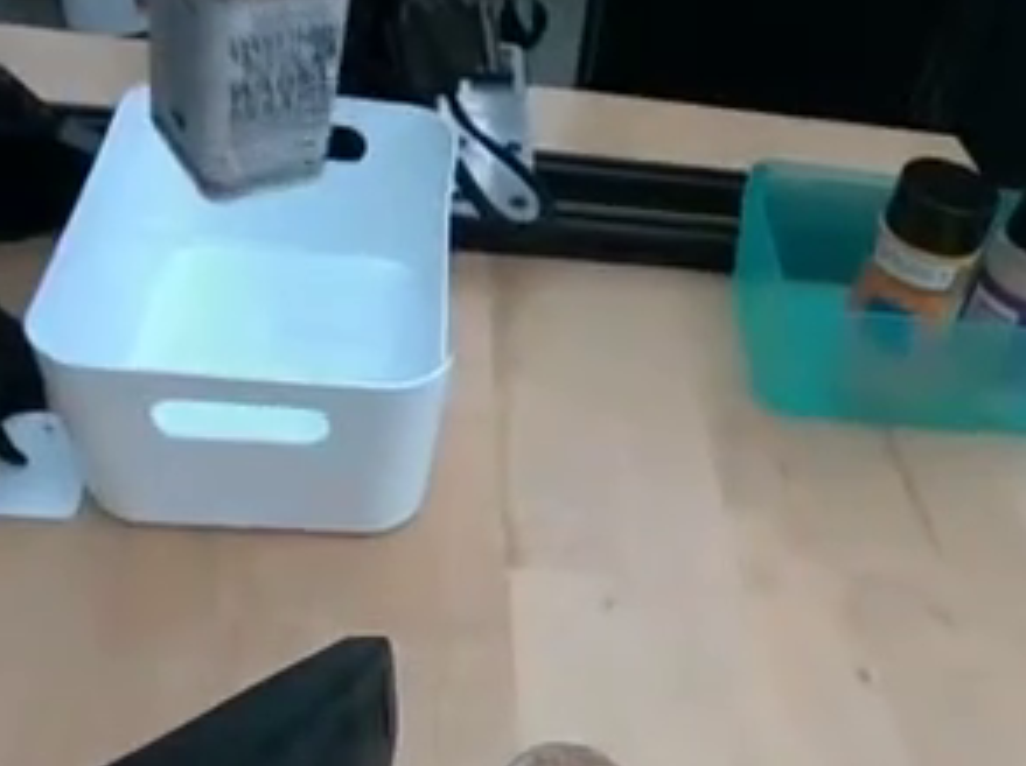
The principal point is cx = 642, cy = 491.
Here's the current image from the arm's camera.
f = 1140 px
Input: I need the 3D location of the black lid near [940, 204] in the camera's coordinate frame (x right, y down, z forward). What is it in inches?
Output: (4.8, -4.8, 18.9)
